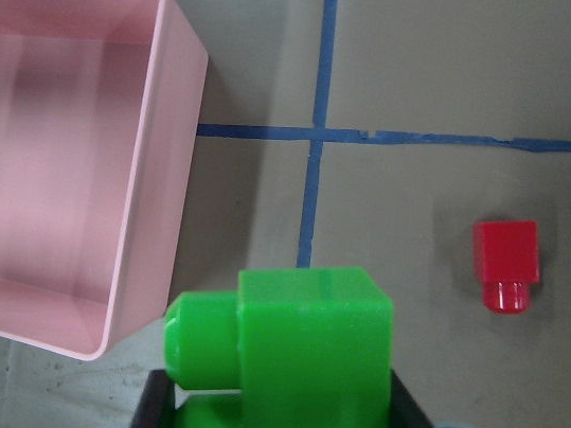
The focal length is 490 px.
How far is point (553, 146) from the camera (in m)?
0.32
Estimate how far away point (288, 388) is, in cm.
12.9
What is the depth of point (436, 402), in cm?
33.5
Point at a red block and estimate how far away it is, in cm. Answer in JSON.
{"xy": [505, 246], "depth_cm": 30.0}
